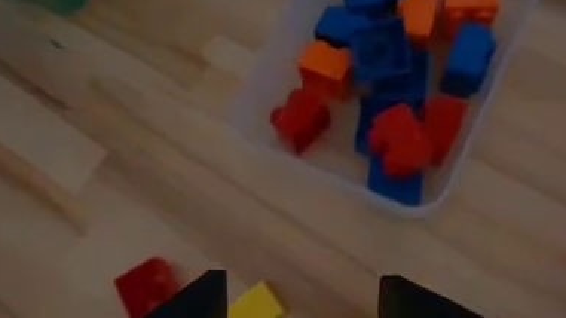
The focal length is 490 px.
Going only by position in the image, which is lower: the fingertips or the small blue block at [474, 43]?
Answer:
the fingertips
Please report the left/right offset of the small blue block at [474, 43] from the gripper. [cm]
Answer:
right by 11.4
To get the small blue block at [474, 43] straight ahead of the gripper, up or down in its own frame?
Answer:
up
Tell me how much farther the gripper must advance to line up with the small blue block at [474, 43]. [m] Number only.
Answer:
0.206
